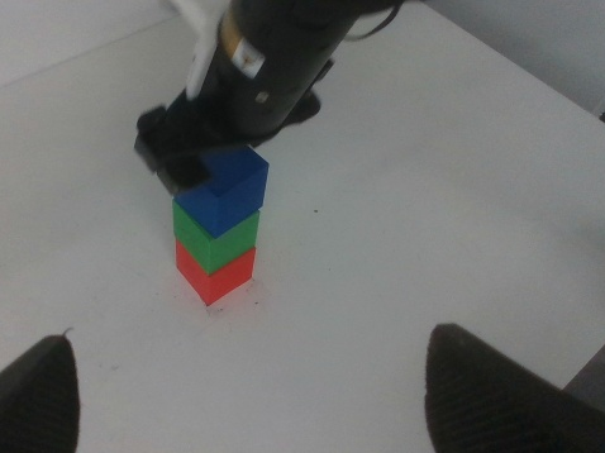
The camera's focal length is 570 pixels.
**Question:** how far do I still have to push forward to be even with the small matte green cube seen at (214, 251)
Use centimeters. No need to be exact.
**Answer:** 31cm.

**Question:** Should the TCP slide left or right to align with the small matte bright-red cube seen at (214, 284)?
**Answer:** Left.

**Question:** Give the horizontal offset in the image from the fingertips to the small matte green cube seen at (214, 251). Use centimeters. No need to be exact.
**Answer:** Left by 2cm.

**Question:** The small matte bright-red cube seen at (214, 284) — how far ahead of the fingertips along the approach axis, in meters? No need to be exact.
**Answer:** 0.34m.

